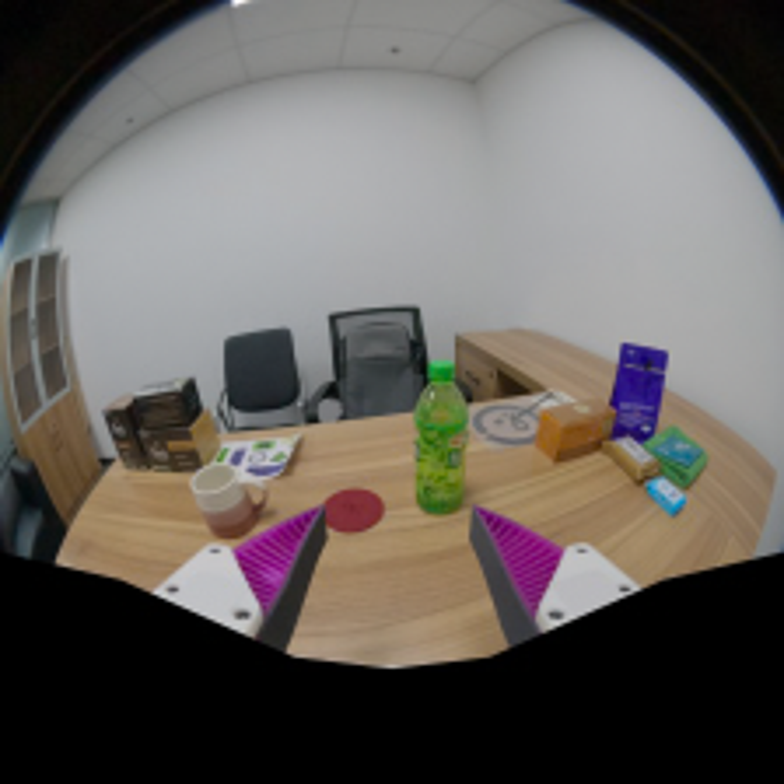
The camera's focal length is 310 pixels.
**Could you tell me whether the green bottle at (x=442, y=442) would fit into a gap 10 cm wide?
Options: No | Yes**
Yes

**Length of the straight line joining the cup at (x=225, y=498) and the bench at (x=386, y=589)?
Options: 22.5 cm | 13.8 cm | 36.5 cm | 59.2 cm**
22.5 cm

**Please determine how far apart the counter at (x=421, y=579) and the green bottle at (x=442, y=442) are.
Options: 16.1 cm | 7.9 cm | 3.9 cm | 1.9 cm**
16.1 cm

